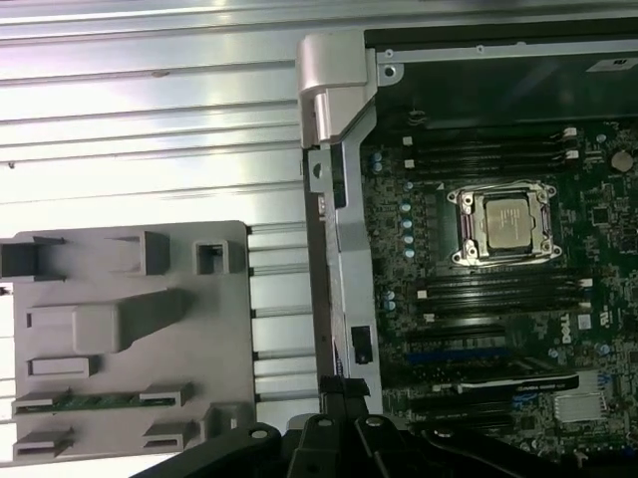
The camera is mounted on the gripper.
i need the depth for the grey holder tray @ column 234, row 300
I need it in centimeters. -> Around 36.7 centimetres.
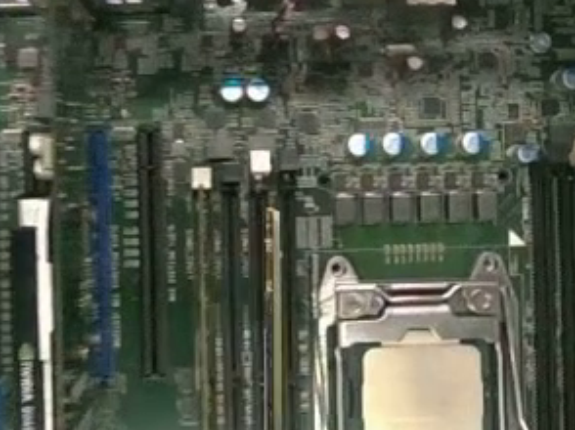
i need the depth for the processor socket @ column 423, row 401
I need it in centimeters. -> Around 28.5 centimetres.
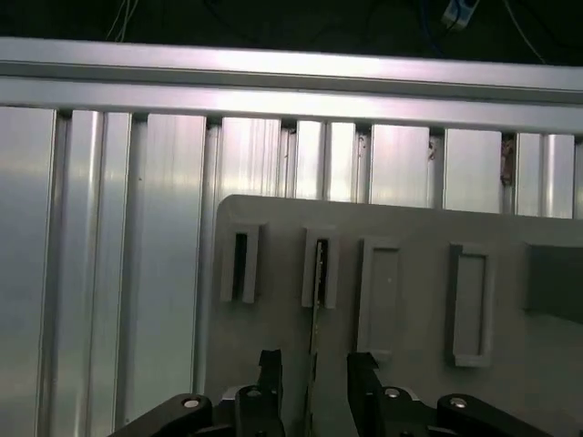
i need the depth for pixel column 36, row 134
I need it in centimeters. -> Around 19.0 centimetres.
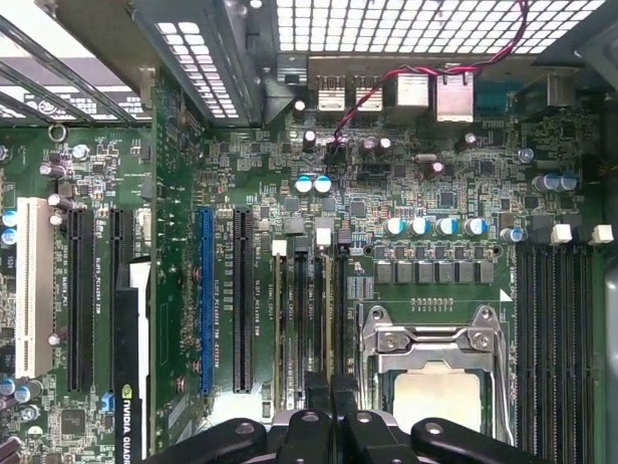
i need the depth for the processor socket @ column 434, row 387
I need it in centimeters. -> Around 19.5 centimetres.
